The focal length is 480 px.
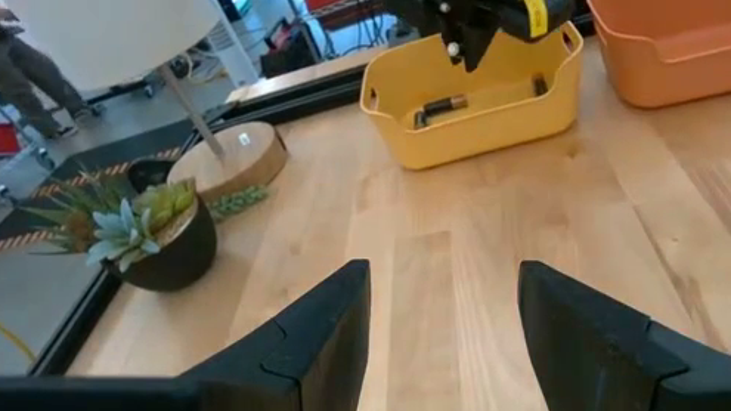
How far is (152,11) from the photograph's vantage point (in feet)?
1.436

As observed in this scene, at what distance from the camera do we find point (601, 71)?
1.606 ft

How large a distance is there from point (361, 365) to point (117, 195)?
41.4cm

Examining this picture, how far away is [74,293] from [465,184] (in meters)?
2.233

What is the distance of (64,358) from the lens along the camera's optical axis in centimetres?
45.1

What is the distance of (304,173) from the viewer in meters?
0.556

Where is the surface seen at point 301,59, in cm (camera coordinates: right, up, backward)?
(-33.2, 77.7, -258.2)

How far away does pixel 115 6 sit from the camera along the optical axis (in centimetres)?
42.5

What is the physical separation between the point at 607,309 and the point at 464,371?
241mm

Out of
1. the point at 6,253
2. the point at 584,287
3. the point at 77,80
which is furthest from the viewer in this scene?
the point at 6,253

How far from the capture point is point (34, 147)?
11.789ft

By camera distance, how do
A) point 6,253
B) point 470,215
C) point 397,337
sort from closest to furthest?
point 397,337
point 470,215
point 6,253

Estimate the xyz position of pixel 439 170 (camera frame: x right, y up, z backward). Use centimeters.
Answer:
(7.3, 3.4, -46.6)

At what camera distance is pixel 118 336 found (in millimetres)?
458

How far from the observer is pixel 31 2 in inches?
16.47

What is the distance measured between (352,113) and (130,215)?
1.003 feet

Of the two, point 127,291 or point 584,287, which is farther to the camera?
point 127,291

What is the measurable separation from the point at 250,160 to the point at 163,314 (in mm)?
188

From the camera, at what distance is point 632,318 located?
70mm

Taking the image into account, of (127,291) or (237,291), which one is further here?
(127,291)

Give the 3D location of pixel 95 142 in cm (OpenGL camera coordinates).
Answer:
(-194.7, 45.7, -363.9)

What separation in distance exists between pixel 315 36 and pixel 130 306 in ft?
8.067

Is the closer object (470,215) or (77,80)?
(470,215)
